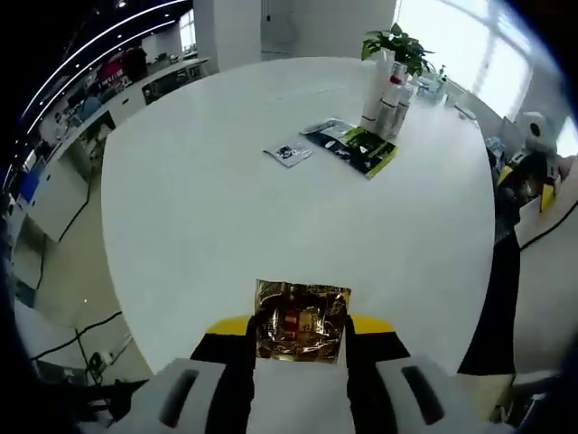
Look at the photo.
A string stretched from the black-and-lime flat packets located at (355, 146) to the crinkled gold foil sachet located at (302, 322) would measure 29.4 cm.
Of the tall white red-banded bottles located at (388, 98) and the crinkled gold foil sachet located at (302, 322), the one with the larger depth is the tall white red-banded bottles.
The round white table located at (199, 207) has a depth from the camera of 23.2 cm.
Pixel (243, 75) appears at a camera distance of 56.3 cm.
